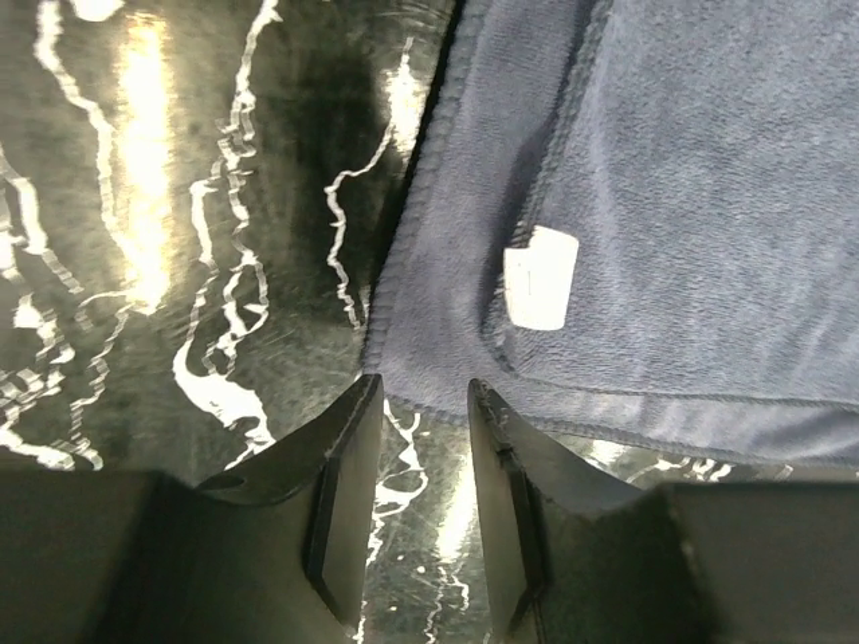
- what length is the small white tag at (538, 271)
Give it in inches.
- 1.2 in.
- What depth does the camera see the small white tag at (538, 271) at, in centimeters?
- 15.1 cm.
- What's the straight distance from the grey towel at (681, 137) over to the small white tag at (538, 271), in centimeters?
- 6.0 cm.
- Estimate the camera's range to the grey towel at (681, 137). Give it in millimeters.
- 155 mm.
